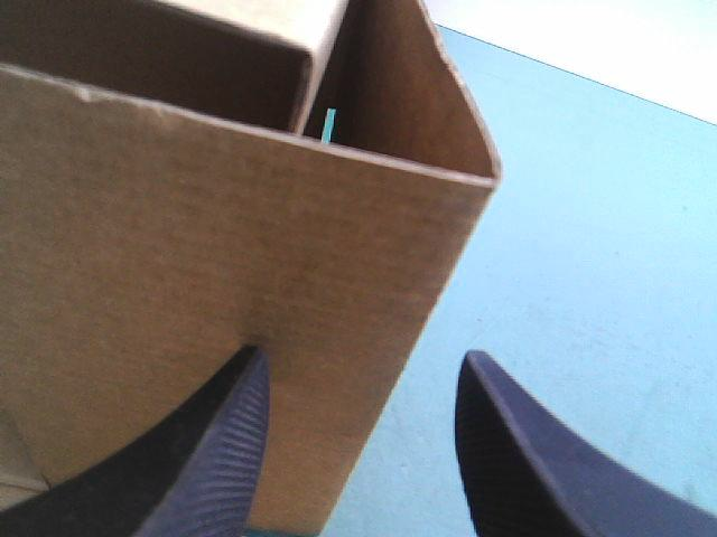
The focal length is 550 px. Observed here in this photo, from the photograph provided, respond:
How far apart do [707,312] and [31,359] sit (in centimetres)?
35.1

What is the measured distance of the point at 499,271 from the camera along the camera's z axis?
0.323 metres

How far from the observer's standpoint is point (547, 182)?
388 millimetres

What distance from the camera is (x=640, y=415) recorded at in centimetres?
27.7

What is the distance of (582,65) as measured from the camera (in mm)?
535

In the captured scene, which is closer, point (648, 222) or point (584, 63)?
point (648, 222)

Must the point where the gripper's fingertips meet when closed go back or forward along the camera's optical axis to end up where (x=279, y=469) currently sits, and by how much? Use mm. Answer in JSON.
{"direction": "forward", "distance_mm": 42}

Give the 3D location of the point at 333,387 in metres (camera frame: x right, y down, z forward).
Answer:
(-0.006, 0.034, 0.130)

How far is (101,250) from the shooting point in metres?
0.104

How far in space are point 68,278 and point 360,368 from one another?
0.063 m

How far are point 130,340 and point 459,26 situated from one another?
483 millimetres

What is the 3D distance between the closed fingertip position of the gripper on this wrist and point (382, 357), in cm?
0.9

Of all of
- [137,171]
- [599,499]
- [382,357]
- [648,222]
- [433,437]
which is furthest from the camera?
[648,222]

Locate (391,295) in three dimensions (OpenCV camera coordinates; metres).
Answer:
(0.007, 0.010, 0.106)

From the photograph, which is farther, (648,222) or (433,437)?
(648,222)

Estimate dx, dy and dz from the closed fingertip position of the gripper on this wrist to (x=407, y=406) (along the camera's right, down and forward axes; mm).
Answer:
(22, 43, 132)

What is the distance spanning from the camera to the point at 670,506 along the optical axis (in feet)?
0.220

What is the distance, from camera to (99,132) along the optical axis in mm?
85

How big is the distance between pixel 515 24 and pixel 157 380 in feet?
1.655

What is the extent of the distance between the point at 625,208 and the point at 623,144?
0.264 ft

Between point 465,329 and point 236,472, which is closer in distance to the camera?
point 236,472

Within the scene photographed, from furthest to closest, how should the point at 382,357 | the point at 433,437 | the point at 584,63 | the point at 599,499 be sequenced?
the point at 584,63 > the point at 433,437 > the point at 382,357 > the point at 599,499

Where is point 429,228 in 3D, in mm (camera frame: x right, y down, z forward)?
(12, -2, 94)

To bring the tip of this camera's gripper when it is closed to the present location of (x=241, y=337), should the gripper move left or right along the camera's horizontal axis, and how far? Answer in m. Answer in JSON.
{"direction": "left", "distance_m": 0.026}

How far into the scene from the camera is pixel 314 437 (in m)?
0.149

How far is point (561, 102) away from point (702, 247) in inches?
6.42

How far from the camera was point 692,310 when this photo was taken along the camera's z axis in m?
0.333
